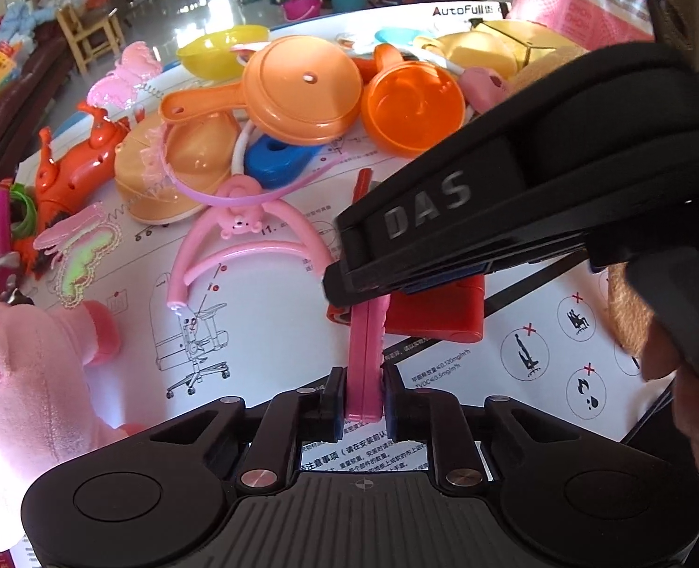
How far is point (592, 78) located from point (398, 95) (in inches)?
7.97

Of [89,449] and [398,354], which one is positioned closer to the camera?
[89,449]

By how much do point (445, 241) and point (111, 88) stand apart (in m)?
0.269

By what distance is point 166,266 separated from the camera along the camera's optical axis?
0.207m

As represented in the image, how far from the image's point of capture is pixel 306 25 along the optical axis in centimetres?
36.0

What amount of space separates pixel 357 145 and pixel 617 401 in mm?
255

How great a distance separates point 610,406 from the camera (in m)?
0.156

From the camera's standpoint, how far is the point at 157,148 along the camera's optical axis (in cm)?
18.1

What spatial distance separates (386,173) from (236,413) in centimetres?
19.8

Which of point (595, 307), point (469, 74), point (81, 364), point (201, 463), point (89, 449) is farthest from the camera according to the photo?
point (469, 74)

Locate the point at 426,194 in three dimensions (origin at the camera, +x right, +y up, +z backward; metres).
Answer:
(0.014, 0.016, -0.061)

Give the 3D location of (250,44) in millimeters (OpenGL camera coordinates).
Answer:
(-83, 197, -230)

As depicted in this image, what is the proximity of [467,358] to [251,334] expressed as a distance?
11.8cm

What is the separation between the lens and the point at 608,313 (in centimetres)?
18.3

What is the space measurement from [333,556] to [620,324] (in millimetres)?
215

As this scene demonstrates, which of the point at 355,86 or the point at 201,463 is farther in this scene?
the point at 355,86

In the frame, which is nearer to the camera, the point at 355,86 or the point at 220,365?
the point at 220,365

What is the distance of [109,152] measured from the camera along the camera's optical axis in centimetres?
21.7

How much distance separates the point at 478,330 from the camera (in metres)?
0.161

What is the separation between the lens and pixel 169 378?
173 millimetres

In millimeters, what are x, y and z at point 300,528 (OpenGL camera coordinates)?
(-8, -40, -46)

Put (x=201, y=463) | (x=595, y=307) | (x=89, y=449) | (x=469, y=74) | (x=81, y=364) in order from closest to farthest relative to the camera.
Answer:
(x=201, y=463) < (x=89, y=449) < (x=81, y=364) < (x=595, y=307) < (x=469, y=74)

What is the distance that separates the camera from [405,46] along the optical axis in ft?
0.766
